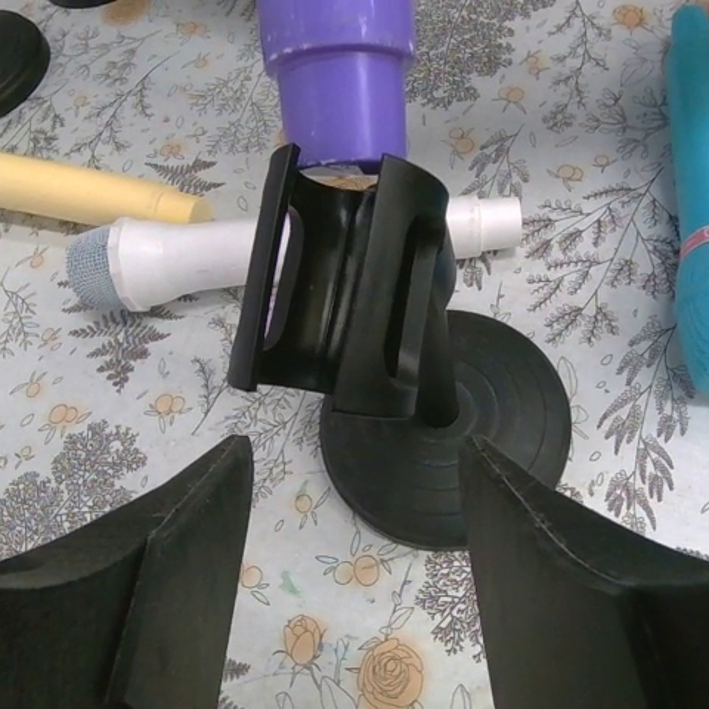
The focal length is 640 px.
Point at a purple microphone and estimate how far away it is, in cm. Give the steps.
Position in the image: (336, 43)
Endpoints: (278, 85), (403, 85)
Size in the image = 403 - 278 = 125 px
True size ~ 2.4 cm
Distance = focal length * true size / size in the image = 640 * 2.4 / 125 = 12.3 cm
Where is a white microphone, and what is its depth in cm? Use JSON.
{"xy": [136, 262], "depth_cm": 31.7}
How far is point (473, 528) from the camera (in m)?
0.13
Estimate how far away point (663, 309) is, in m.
0.30
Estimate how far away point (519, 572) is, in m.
0.09
